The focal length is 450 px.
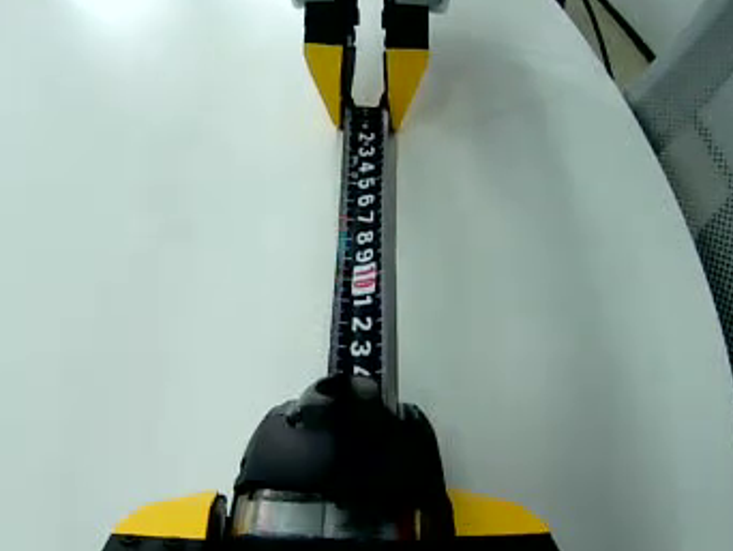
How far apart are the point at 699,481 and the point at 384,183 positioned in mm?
198

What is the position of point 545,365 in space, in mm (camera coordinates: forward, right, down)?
(169, 72, 35)

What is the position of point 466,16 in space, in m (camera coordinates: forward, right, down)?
(0.314, 0.081, -0.208)

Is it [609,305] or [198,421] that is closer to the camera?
[198,421]

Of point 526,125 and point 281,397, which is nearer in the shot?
point 281,397

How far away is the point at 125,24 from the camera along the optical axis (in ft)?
1.085

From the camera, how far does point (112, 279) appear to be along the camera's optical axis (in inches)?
7.38

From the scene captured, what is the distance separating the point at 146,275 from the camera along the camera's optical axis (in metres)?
0.188

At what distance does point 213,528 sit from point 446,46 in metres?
0.311

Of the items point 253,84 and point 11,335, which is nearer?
point 11,335

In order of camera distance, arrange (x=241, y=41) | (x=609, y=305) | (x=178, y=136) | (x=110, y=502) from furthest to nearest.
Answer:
(x=241, y=41) > (x=178, y=136) > (x=609, y=305) > (x=110, y=502)

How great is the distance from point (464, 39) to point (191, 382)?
0.286m

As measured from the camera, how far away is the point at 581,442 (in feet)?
0.498

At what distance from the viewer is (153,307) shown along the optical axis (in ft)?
0.591

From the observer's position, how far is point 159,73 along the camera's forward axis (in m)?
0.276

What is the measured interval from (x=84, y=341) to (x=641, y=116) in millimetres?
360

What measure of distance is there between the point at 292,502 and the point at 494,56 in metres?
0.302

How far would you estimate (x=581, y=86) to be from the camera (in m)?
0.268

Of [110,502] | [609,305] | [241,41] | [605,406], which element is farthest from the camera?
[241,41]

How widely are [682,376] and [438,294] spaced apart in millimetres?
121

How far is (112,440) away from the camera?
0.490ft

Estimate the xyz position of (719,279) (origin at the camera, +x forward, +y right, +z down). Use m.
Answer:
(0.207, 0.208, 0.000)

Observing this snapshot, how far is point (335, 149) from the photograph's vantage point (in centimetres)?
22.8
